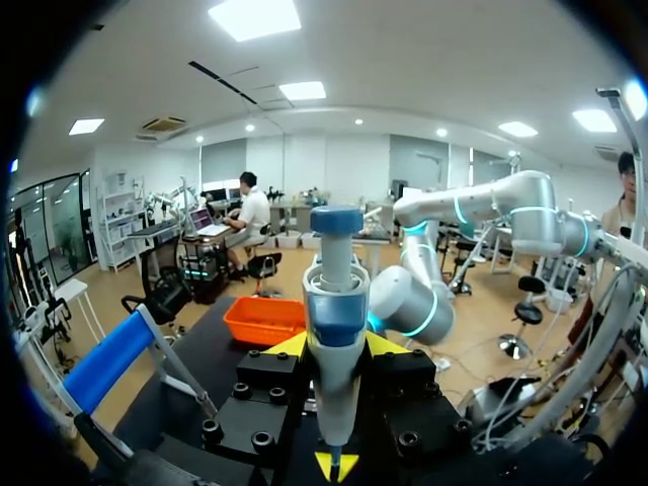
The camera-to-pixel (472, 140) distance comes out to 3.78 m.
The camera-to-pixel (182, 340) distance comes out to 0.56 m.
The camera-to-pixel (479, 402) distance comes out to 0.67 m.
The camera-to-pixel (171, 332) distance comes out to 1.52 m.
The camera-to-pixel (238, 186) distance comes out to 5.35 m.
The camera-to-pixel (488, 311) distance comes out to 1.96 m.
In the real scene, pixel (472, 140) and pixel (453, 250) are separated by 2.73 m, point to point.
